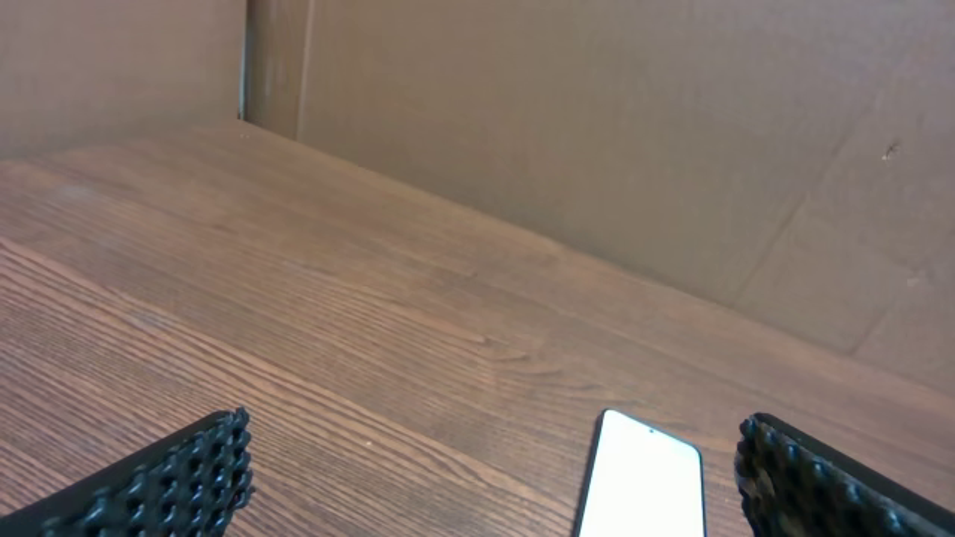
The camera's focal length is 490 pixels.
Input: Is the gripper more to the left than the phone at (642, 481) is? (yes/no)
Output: Yes
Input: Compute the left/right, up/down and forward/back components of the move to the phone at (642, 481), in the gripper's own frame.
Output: Right: 0.105 m, down: 0.185 m, forward: 0.147 m
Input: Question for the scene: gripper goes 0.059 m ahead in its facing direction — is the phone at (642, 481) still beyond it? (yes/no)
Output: Yes
